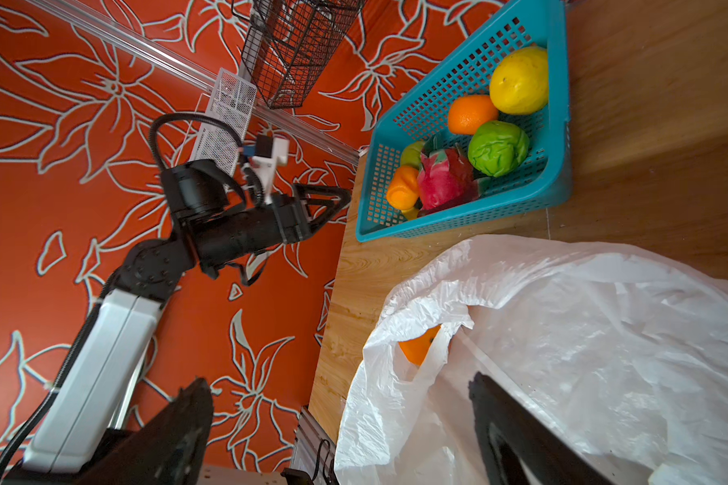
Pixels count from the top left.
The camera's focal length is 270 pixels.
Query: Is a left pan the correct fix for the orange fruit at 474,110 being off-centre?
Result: no
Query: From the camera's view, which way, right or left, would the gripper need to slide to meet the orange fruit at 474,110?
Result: right
